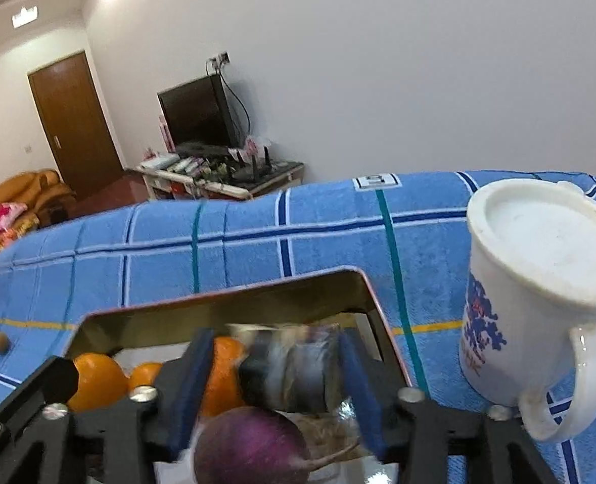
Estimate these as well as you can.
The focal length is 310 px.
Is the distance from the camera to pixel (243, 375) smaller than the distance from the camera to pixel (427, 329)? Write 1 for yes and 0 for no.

1

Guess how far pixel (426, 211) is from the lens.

8.6 inches

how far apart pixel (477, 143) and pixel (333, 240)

37.4 inches

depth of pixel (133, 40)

82.3 inches

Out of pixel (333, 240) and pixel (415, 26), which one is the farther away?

Pixel (415, 26)

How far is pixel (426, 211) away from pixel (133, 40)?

120.0 inches

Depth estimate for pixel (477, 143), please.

35.1 inches

